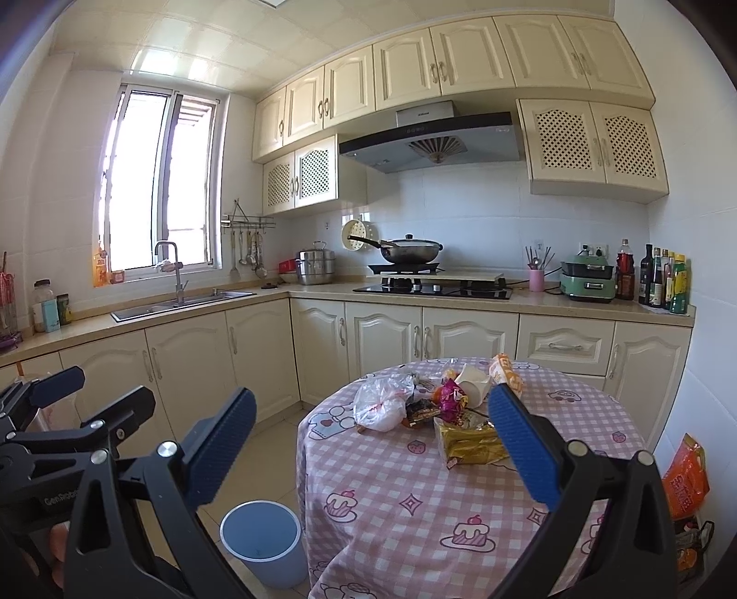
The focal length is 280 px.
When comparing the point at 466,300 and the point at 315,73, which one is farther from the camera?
the point at 315,73

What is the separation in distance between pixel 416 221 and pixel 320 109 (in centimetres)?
93.4

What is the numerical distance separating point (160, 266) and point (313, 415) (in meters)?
1.40

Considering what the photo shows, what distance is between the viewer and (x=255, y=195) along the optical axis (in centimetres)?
189.1

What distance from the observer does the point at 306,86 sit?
56.66 inches

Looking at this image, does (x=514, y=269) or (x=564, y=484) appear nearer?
(x=564, y=484)

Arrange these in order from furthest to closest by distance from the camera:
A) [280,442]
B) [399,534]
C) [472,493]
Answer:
1. [280,442]
2. [472,493]
3. [399,534]

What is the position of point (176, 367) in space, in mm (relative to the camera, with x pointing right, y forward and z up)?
(-842, 1001, -251)

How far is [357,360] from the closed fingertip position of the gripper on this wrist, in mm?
1279

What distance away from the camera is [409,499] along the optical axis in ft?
0.85

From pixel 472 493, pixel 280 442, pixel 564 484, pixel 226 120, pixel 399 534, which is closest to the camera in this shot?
pixel 564 484

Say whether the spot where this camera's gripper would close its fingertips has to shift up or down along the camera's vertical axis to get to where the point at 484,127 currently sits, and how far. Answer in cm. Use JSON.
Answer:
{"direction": "up", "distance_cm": 78.4}

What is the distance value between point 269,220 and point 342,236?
60.2 centimetres

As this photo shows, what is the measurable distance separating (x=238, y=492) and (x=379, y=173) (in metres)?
1.98

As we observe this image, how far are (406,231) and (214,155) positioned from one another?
4.906 ft

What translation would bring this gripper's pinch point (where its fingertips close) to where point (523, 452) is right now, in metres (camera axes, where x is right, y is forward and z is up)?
(0.051, -0.050, -0.013)

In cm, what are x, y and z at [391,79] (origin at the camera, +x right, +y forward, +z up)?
(10.5, 114.5, 121.7)

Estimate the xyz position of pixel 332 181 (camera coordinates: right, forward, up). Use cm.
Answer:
(-23.6, 159.2, 76.6)

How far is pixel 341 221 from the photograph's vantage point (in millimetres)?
1964

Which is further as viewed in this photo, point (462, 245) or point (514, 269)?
point (462, 245)

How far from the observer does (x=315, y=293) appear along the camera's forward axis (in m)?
1.45

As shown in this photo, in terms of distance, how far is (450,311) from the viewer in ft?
3.59

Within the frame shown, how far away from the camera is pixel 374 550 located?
19.1cm

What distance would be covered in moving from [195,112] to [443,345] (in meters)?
2.29

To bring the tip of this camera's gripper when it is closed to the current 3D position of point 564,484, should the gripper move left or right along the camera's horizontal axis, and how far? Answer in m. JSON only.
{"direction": "right", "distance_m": 0.055}

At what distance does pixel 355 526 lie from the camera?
0.22 m

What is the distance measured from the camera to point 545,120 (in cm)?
91.0
